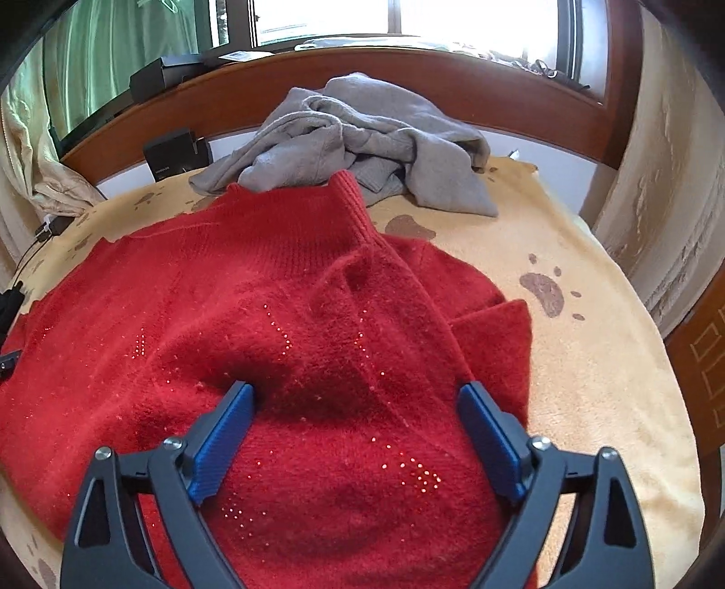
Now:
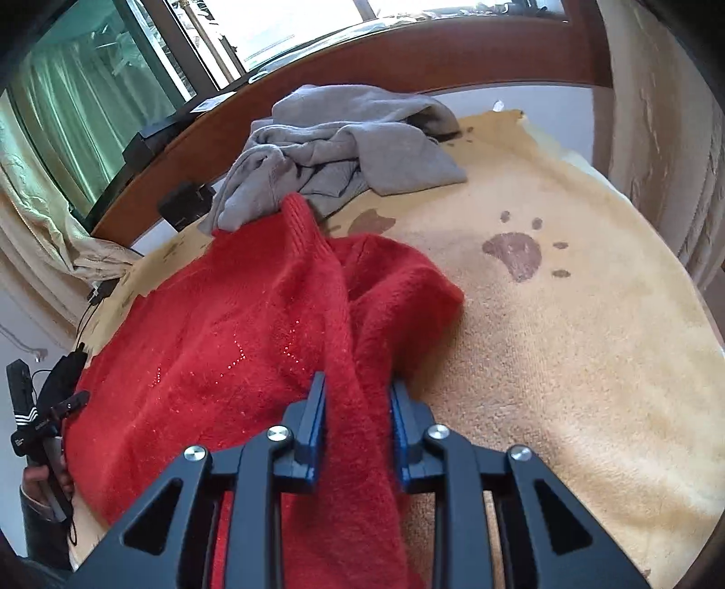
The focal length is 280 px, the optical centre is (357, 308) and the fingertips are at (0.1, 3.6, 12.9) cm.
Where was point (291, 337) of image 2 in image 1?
[361, 328]
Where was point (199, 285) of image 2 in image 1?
[198, 242]
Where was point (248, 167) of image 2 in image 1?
[291, 130]
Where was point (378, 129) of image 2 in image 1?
[438, 143]
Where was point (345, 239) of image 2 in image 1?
[392, 238]
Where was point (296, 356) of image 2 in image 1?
[367, 350]
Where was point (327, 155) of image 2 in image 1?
[381, 148]
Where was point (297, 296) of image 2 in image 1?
[363, 284]
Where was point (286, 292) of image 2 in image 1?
[352, 276]
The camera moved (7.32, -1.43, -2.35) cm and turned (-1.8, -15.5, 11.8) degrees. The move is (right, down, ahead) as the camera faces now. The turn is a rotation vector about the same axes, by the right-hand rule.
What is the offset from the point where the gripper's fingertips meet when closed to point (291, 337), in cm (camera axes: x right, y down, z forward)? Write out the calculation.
Match in image 1: (361, 328)
Lens distortion: small
With the camera's turn undone = (361, 328) rotated by (1.8, 15.5, -11.8) degrees = (442, 311)
Shift in x = 442 − 291 = 151 px
Pixels from centre = 442 − 357 = 85 px
Depth = (focal length × move right − pixels from centre × move ahead) ÷ shift = (280 × 7.32 − 85 × (-2.35)) ÷ 151 = (2049.6 − (-199.75)) ÷ 151 = 2249.35 ÷ 151 = 14.9 cm
Right of the camera = (x − centre x) × depth ÷ focal length = (291 − 357) × 14.9 ÷ 280 = -3.5 cm
Down from the camera = (y − centre y) × depth ÷ focal length = (337 − 308) × 14.9 ÷ 280 = 1.5 cm
Offset = (right, down, depth) − fingertips = (-3.5, 1.5, 14.9) − (0.1, 3.6, 12.9) = (-3.6, -2.1, 2.0) cm
Between the fingers? no
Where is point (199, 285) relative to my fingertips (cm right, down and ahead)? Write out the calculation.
Match in image 1: (198, 242)
Lens distortion: large, but it has little effect on this depth
With the camera's turn undone = (198, 242) rotated by (1.8, 15.5, -11.8) degrees = (276, 264)
Shift in x = 276 − 199 = 77 px
Pixels from centre = 276 − 357 = -81 px
Depth = (focal length × move right − pixels from centre × move ahead) ÷ shift = (280 × 7.32 − (-81) × (-2.35)) ÷ 77 = (2049.6 − 190.35) ÷ 77 = 1859.25 ÷ 77 = 24.1 cm
Right of the camera ≈ -15.4 cm
Down from the camera ≈ -2.3 cm
Offset = (right, down, depth) − fingertips = (-15.4, -2.3, 24.1) − (0.1, 3.6, 12.9) = (-15.5, -5.9, 11.2) cm
Between the fingers? no
